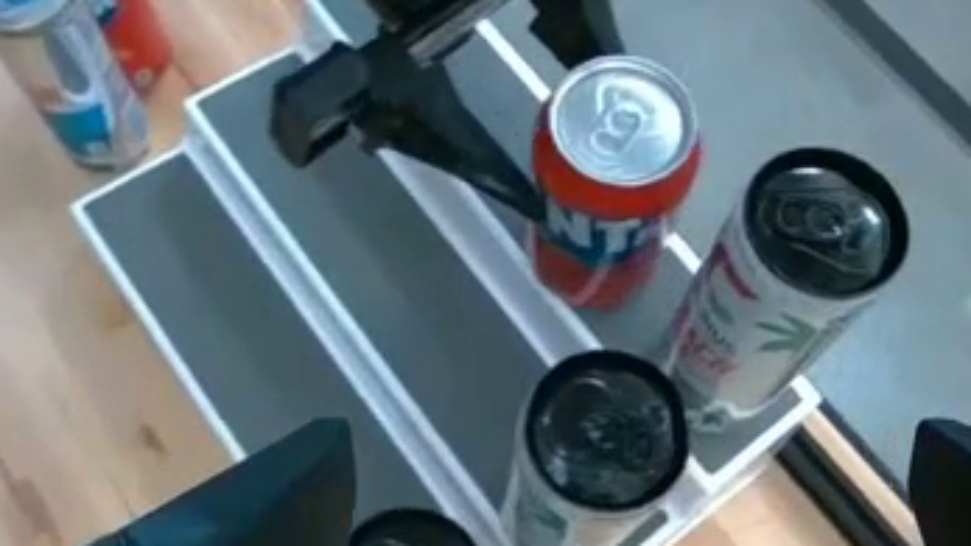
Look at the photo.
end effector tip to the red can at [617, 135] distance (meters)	0.24
